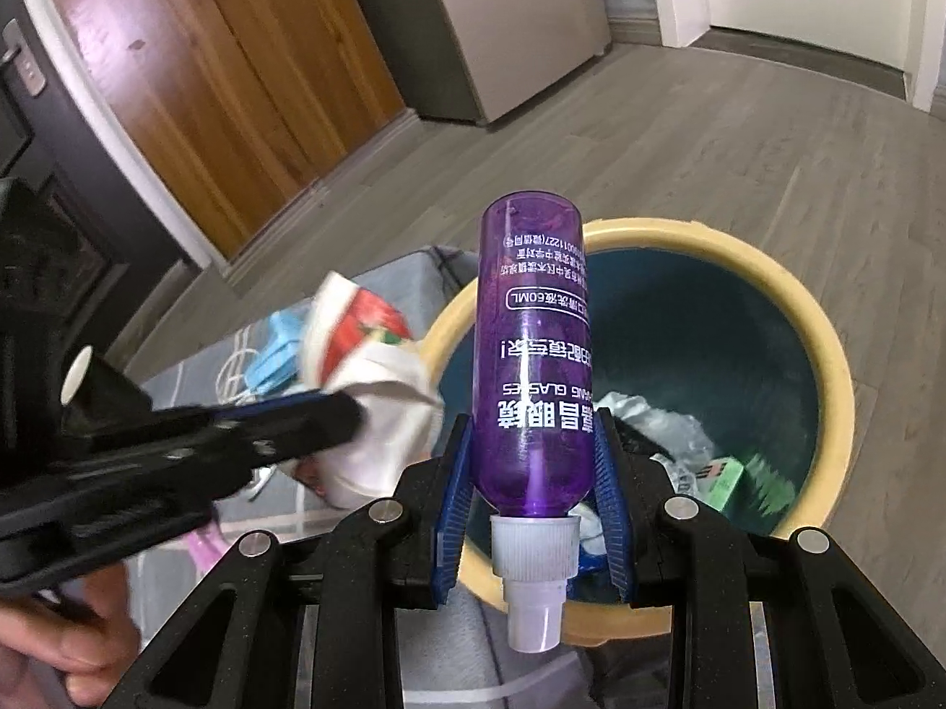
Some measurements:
For a two-finger grasp, how wide is the purple bottle? A rough figure will do.
29 mm
What's the depth to the purple bottle?
[a] 100 mm [b] 66 mm
a
